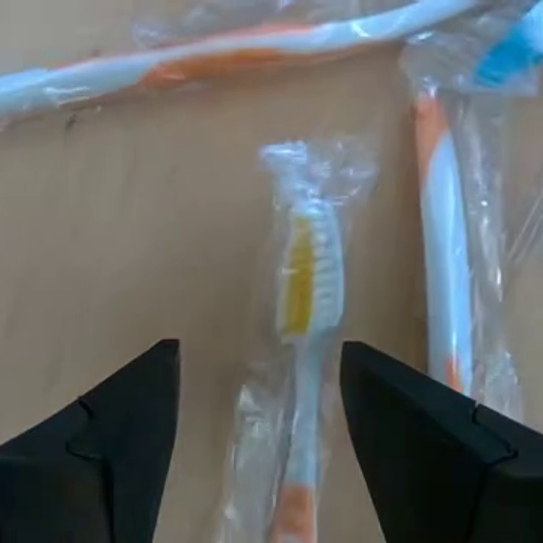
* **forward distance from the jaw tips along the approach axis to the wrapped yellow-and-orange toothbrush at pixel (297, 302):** 9 millimeters
